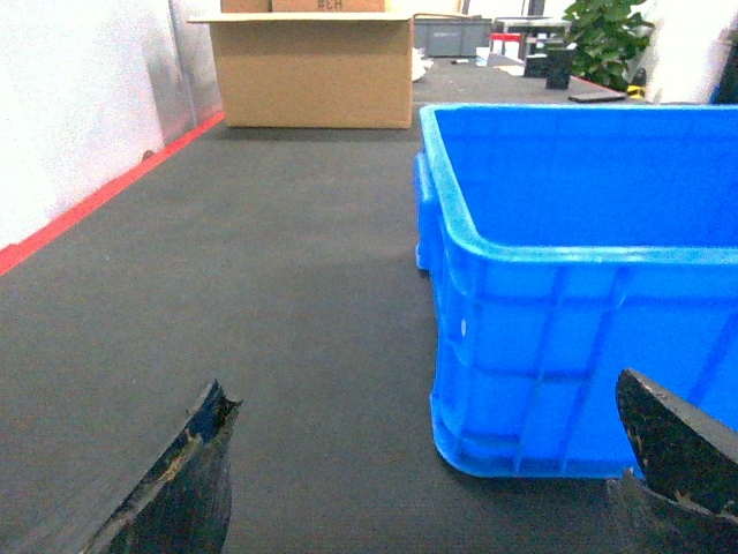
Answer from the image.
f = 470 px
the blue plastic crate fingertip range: 15.7 cm
